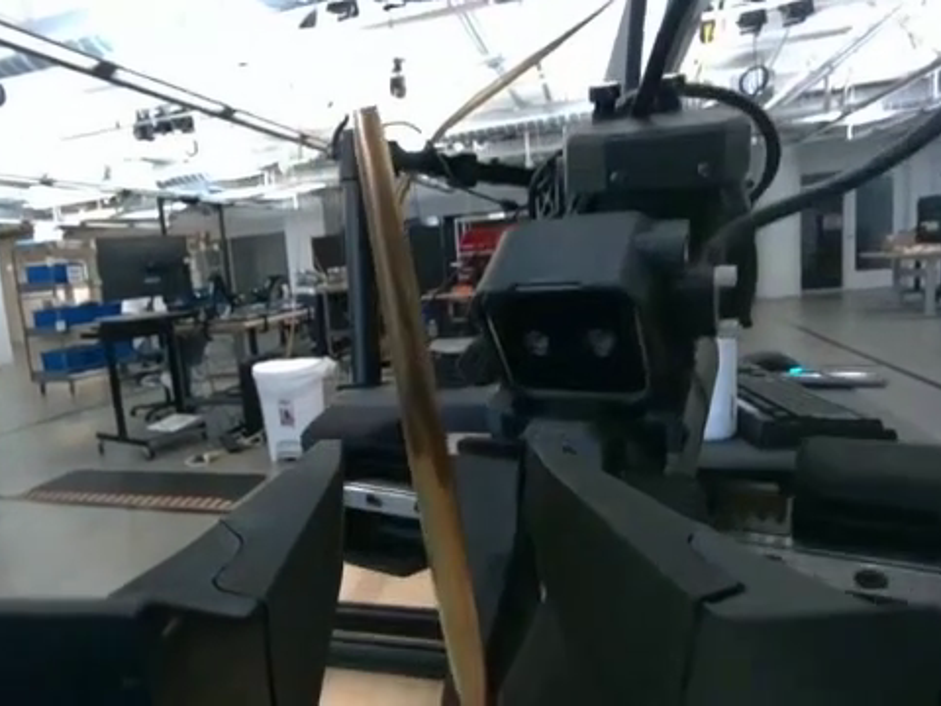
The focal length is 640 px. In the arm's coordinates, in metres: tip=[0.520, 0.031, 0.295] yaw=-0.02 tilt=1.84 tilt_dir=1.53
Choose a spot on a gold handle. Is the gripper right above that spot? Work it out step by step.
Gold handle: at (467, 644)
Spot straight below the gripper: (439, 470)
Error right in the image ≈ 0.004 m
Error up in the image ≈ 0.010 m, ignoring height (the point only appears below the landing spot because of the viewpoint)
Image right, in the arm's axes = (cos(yaw), sin(yaw)) = (cos(-0.02), sin(-0.02)) = (1.000, -0.020)
Image up, in the arm's axes = (-sin(yaw), cos(yaw)) = (0.020, 1.000)
Move = error right × image right + error up × image up = 0.004 × (1.000, -0.020) + 0.010 × (0.020, 1.000) = (0.004, 0.010) m
Goal = tip + move = (0.520, 0.031) + (0.004, 0.010) = (0.524, 0.041) m
Length of the move = √(0.004² + 0.010²) = 0.011 m
Lined up (within 0.02 m)? 0.011 < 0.02, so yes
